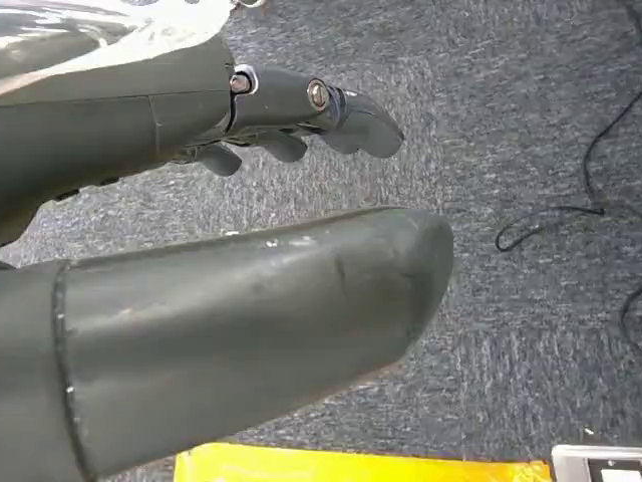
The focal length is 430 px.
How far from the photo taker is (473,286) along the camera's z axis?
22.18 inches

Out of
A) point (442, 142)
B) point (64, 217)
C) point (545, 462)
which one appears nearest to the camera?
point (545, 462)

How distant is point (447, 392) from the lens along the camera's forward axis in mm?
539

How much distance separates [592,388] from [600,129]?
1.053 ft

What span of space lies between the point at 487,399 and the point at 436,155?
333 millimetres

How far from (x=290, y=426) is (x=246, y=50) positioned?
2.194 ft

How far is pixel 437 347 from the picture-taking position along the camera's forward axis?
1.830 ft

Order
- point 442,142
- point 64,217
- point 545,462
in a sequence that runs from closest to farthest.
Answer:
point 545,462
point 442,142
point 64,217

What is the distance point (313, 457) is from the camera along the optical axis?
574 mm

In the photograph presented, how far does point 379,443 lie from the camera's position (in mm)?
551

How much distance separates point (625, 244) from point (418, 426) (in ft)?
1.066

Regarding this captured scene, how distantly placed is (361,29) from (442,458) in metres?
0.666

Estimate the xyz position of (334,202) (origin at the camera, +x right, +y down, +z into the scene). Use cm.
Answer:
(2.0, -5.9, 66.8)

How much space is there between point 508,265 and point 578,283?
7.8 cm

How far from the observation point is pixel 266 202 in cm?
70.5

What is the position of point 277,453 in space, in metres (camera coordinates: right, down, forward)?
(-0.061, 0.296, 0.593)

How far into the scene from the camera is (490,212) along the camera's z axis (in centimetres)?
58.5

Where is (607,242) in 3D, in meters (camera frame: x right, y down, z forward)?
(0.337, 0.002, 0.528)

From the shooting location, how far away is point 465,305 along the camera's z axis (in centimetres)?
56.1

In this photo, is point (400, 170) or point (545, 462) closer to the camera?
point (545, 462)

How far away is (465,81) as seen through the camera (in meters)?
0.655

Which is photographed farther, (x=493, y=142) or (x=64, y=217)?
(x=64, y=217)

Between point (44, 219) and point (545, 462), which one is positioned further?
point (44, 219)
